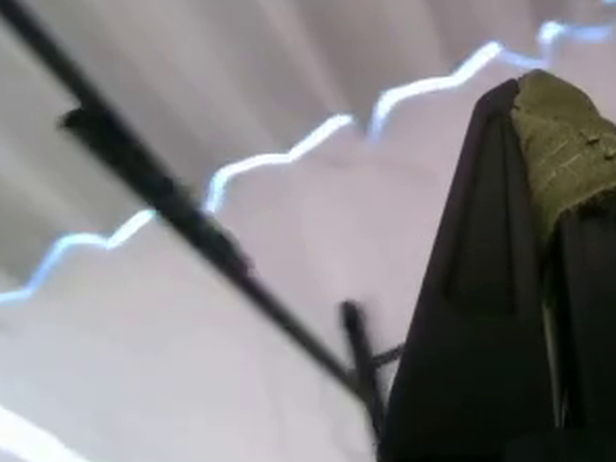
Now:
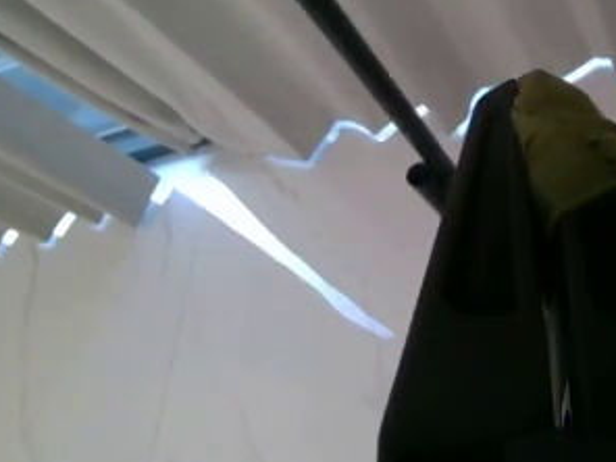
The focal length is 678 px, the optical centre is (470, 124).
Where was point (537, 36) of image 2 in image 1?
[270, 99]
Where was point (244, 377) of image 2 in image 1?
out of view
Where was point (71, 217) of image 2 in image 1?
out of view
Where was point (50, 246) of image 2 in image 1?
out of view
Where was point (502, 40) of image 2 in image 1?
[233, 108]
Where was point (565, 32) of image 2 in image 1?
[297, 92]
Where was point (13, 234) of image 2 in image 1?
out of view
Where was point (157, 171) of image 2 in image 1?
out of view
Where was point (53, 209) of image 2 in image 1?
out of view
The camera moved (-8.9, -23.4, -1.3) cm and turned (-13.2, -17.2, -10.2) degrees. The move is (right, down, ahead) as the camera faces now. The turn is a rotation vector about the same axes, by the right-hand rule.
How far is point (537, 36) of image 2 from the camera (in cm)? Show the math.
In image 1: (270, 99)
Lens distortion: small
Corrected for the turn = (270, 99) rotated by (13.2, 17.2, 10.2) degrees = (497, -75)
Disparity in y = -75 - 36 = -111 px
Pixels from centre = -75 - 124 = -199 px
Depth = (focal length * move down - pixels from centre * move ahead) / disparity = (678 * (-23.4) - (-199) * (-1.3)) / (-111) = (-15865.2 - 258.7) / (-111) = -16123.9 / (-111) = 145.3 cm
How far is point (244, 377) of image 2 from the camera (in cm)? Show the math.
In image 1: out of view, so can't triangulate
Depth by eye ≈ 145.7 cm
